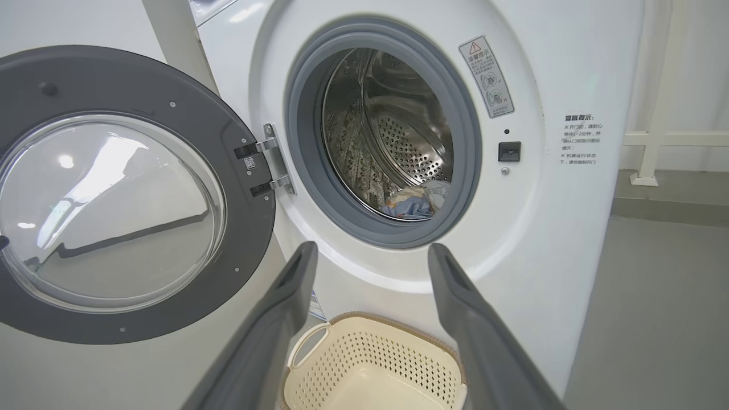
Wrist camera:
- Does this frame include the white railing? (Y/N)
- Y.
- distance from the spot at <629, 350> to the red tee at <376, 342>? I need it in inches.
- This photo doesn't show any red tee.
